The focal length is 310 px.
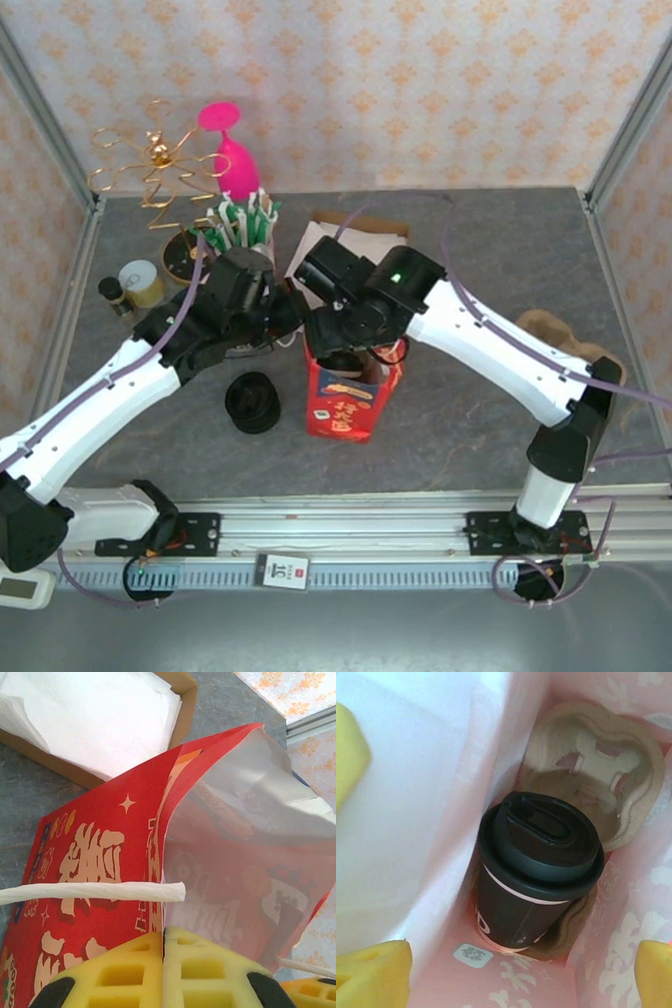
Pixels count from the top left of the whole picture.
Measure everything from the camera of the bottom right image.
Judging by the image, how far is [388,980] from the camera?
80mm

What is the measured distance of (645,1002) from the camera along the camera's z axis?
0.085 meters

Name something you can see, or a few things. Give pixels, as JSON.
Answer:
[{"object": "brown pulp carrier", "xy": [598, 772]}, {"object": "black-lidded coffee cup", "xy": [535, 867]}]

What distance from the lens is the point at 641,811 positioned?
211 millimetres

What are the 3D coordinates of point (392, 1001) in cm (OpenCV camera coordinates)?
(-3.0, 4.3, 8.3)

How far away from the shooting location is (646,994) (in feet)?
0.275

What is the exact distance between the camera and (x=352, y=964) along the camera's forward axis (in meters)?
0.076

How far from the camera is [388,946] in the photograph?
3.37 inches

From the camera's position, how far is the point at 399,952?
0.284 feet

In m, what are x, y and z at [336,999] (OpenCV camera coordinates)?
(-0.033, 0.032, 0.062)

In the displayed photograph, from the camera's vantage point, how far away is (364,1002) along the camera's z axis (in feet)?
0.227
